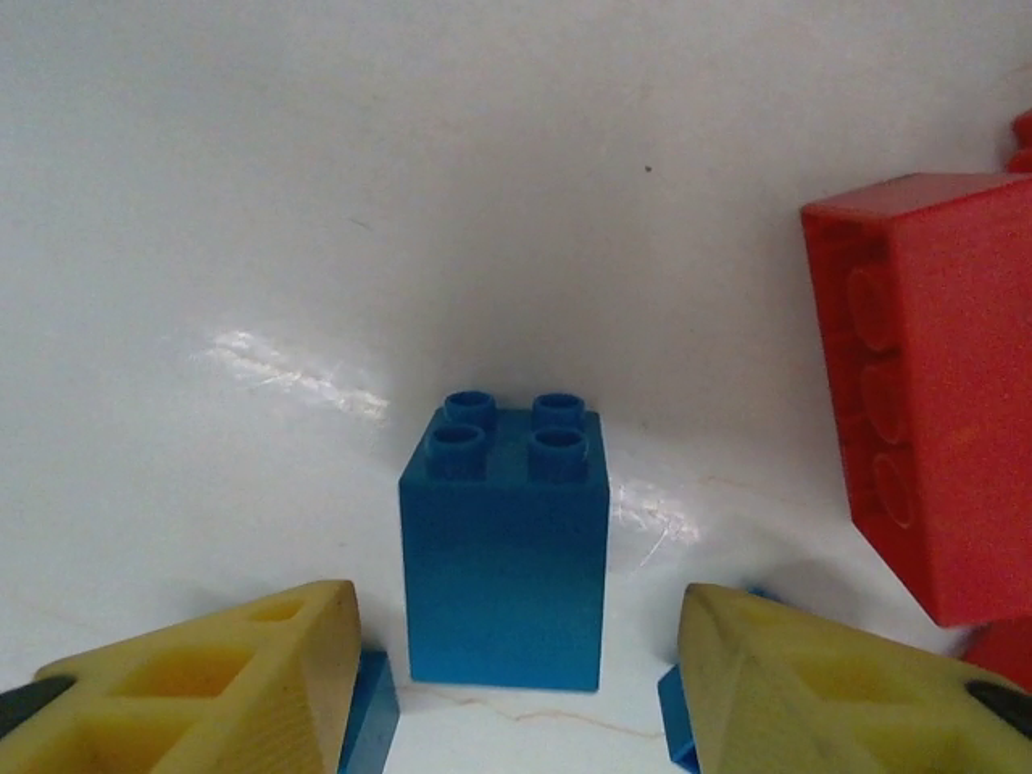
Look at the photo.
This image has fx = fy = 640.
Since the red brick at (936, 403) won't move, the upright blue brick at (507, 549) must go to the right in the image to meet it.
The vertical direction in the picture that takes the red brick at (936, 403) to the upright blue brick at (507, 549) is down.
